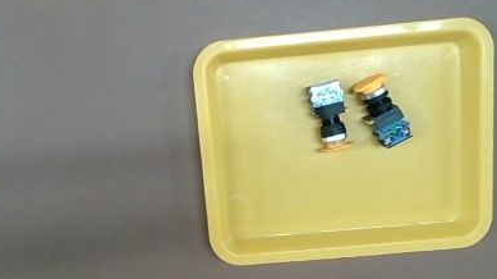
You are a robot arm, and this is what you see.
Direction check: does moving the orange-yellow cap located at [374, 82] to the yellow tray located at [286, 200] mean going left or right in the image?
a. left
b. right
=> a
with the yellow tray located at [286, 200] as reference, is the orange-yellow cap located at [374, 82] up or down in the image
a. down
b. up
=> b
Would the robot find the yellow tray located at [286, 200] narrow enough for its fingers, which open to 55 cm?
a. Yes
b. No
=> a
